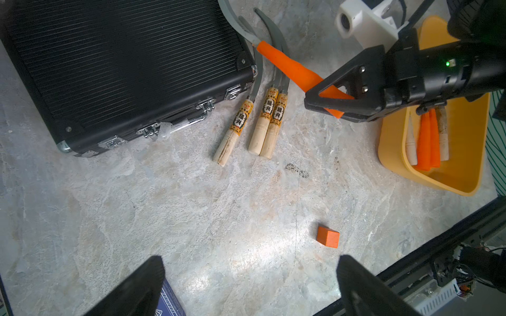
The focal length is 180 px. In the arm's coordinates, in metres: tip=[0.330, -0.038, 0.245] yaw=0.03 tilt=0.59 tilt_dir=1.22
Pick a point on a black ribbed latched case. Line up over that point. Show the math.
Black ribbed latched case: pixel (123, 68)
Going straight down, the gripper lands at: (218, 200)
Error right in the picture ≈ -0.135 m
Error up in the picture ≈ 0.183 m
Picture right, in the arm's axes = (cos(yaw), sin(yaw)) = (cos(0.03), sin(0.03)) = (1.000, 0.030)
Picture up, in the arm's axes = (-sin(yaw), cos(yaw)) = (-0.030, 1.000)
Move = error right × picture right + error up × picture up = -0.135 × (1.000, 0.030) + 0.183 × (-0.030, 1.000) = (-0.140, 0.179) m
New position = tip + move = (0.330, -0.038) + (-0.140, 0.179) = (0.190, 0.141) m
Length of the move = √((-0.140)² + 0.179²) = 0.227 m
Lined up before the move (within 0.02 m)? 0.227 ≥ 0.02, so no
